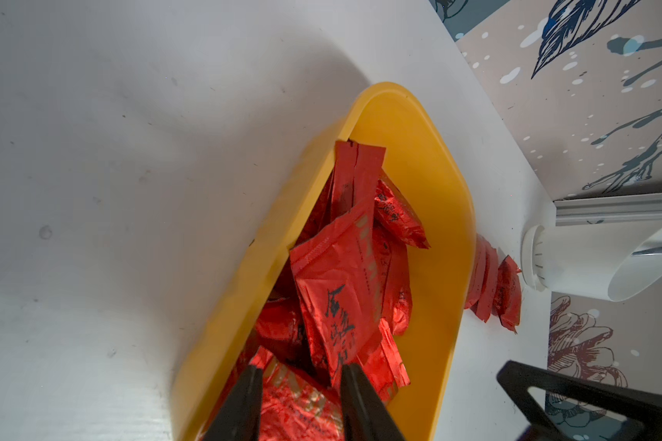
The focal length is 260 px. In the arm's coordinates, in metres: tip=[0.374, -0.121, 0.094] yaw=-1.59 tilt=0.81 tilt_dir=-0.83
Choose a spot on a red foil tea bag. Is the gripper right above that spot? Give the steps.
Red foil tea bag: at (397, 216)
Spot straight below the gripper: (246, 335)
Error right in the picture: about 0.108 m
Error up in the picture: about 0.062 m
Picture right, in the arm's axes = (cos(yaw), sin(yaw)) = (cos(-1.59), sin(-1.59)) = (-0.019, -1.000)
Picture up, in the arm's axes = (-sin(yaw), cos(yaw)) = (1.000, -0.019)
Move = error right * picture right + error up * picture up = 0.108 * (-0.019, -1.000) + 0.062 * (1.000, -0.019) = (0.060, -0.109) m
Goal = tip + move = (0.374, -0.121) + (0.060, -0.109) = (0.434, -0.230) m
Distance to move = sqrt(0.060^2 + (-0.109)^2) = 0.124 m
Lined up (within 0.02 m)? 0.124 >= 0.02, so no
